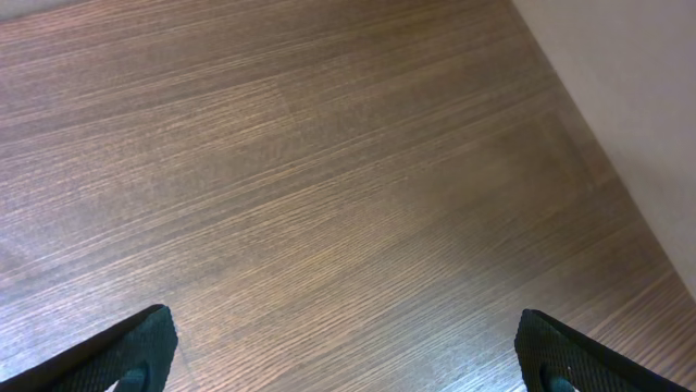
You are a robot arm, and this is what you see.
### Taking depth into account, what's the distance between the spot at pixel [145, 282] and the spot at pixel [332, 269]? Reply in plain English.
The distance of the spot at pixel [145, 282] from the spot at pixel [332, 269] is about 15.6 centimeters.

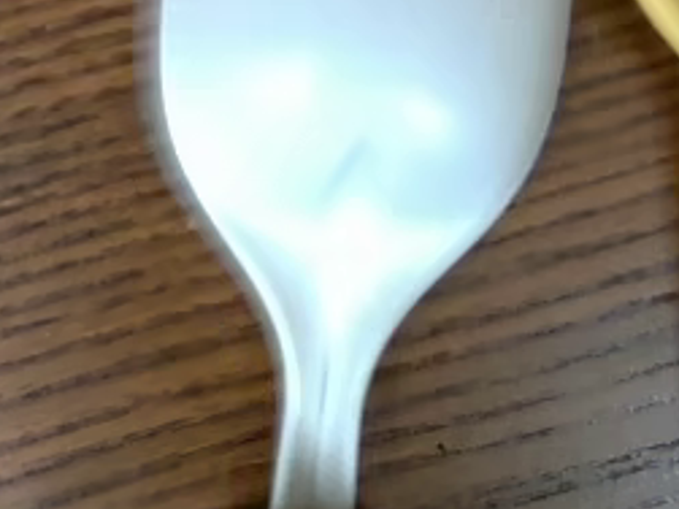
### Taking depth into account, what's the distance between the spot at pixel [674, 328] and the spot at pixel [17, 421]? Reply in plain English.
The distance of the spot at pixel [674, 328] from the spot at pixel [17, 421] is about 7.0 centimeters.

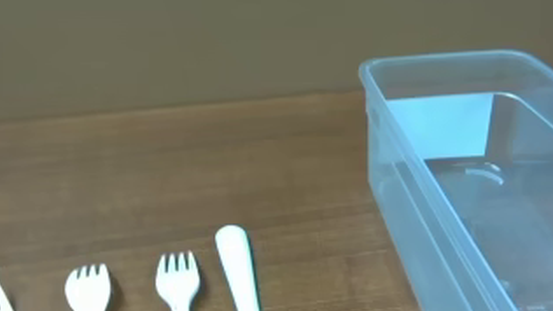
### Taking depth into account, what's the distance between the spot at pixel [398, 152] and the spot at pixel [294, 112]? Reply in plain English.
The distance of the spot at pixel [398, 152] from the spot at pixel [294, 112] is about 26.1 centimeters.

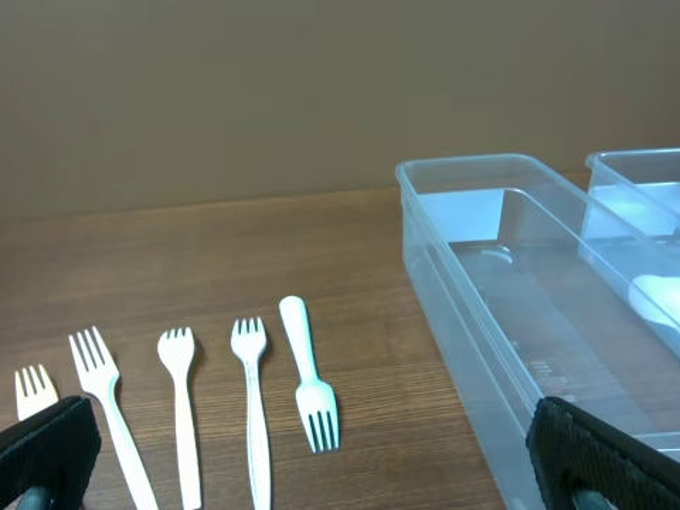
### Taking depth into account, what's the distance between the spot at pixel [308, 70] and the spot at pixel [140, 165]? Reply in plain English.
The distance of the spot at pixel [308, 70] from the spot at pixel [140, 165] is about 24.4 centimeters.

